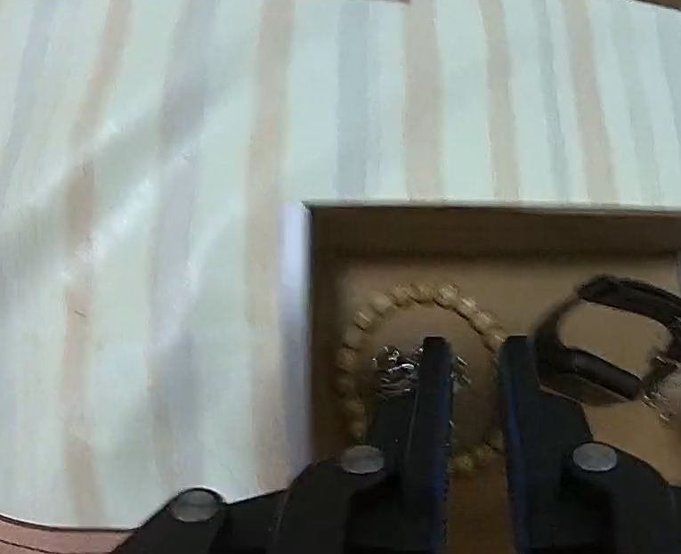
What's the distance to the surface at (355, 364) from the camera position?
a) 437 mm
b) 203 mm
b
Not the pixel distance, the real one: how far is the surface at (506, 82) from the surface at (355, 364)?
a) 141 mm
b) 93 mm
a
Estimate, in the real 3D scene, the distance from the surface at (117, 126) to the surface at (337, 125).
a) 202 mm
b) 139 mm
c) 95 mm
c
